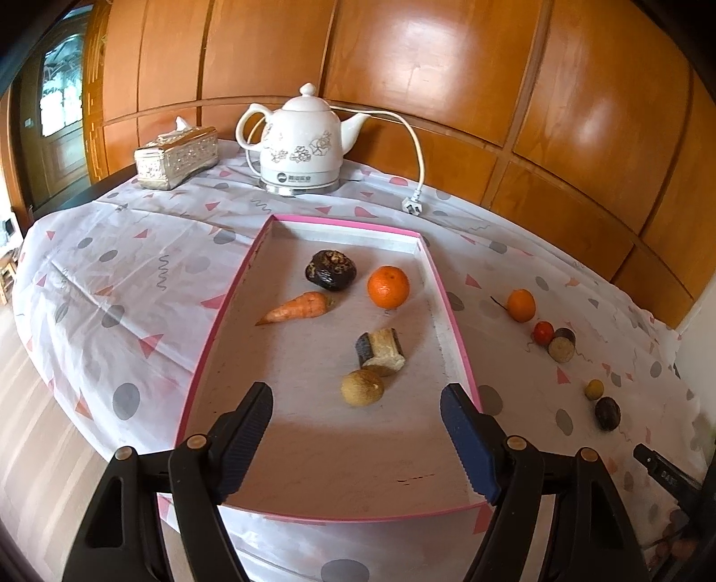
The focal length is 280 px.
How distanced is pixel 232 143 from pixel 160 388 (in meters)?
0.643

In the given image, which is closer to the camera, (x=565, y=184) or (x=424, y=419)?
(x=424, y=419)

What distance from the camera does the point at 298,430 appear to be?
167mm

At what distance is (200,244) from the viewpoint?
0.297 meters

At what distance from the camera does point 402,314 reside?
0.856 feet

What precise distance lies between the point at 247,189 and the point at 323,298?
1.070 feet

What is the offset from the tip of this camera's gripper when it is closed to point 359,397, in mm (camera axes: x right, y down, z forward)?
(3, 21, 43)

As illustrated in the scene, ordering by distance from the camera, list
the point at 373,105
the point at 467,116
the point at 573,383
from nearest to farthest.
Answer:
the point at 573,383
the point at 467,116
the point at 373,105

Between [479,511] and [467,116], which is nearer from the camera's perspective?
[479,511]

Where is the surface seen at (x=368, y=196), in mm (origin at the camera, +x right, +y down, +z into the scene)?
(23, -206, 461)

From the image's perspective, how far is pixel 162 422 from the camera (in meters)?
0.148

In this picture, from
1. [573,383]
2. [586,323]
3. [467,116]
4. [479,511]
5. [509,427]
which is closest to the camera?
[479,511]

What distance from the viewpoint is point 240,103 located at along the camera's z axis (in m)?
0.490

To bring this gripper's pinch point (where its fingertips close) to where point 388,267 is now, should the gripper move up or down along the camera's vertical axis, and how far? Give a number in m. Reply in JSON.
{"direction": "up", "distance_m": 0.076}

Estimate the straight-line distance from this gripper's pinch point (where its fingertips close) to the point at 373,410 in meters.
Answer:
0.068

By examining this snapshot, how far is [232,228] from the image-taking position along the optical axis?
0.329 meters

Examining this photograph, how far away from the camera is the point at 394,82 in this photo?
1.251ft

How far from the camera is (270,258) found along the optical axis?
288mm

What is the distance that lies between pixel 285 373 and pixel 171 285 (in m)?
0.167

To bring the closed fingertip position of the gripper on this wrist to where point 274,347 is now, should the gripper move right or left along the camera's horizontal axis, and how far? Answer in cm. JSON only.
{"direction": "left", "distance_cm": 6.3}

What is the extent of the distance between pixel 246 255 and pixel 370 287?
12.0 cm

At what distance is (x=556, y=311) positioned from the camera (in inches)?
13.37

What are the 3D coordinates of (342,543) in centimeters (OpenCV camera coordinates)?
(-0.8, 13.9, 12.2)

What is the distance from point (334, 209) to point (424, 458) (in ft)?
1.133

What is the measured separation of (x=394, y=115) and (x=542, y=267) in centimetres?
37.0

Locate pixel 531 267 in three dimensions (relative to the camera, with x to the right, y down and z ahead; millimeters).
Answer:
(290, -74, 382)
